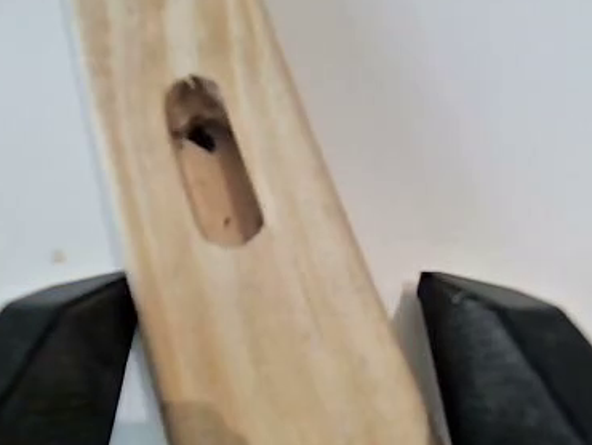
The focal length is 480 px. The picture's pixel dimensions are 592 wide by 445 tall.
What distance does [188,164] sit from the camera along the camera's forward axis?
9.4 cm

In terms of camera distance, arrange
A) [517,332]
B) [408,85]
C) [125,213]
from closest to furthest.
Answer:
[517,332] → [125,213] → [408,85]

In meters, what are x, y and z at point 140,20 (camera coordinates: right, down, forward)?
(-0.032, -0.040, 0.101)

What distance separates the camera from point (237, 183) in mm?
92

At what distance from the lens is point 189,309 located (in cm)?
8.0

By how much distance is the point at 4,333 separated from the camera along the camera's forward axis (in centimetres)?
6.4

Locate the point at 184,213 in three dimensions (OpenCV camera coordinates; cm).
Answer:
(-2.0, -0.2, 8.7)

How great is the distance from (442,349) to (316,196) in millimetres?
35

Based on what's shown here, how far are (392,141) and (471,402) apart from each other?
0.056 metres

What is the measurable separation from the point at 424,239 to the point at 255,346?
0.043 meters

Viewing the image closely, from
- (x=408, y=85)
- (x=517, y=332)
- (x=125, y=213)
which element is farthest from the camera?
(x=408, y=85)

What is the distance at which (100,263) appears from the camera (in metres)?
0.090

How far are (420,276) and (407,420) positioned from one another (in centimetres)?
3.0

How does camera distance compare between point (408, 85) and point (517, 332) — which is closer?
point (517, 332)

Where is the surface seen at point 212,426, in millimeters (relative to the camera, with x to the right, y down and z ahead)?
(-13, 32, 73)

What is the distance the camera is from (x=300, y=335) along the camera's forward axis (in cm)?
7.7

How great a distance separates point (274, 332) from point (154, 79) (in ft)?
0.181

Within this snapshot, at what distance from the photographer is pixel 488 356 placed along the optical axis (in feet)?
0.234

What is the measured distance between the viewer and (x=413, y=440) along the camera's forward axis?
0.073 m

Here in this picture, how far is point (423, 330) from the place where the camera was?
0.090 m

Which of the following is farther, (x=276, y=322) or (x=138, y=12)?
(x=138, y=12)

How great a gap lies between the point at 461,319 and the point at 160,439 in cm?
5.7

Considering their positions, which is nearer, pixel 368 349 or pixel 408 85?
pixel 368 349
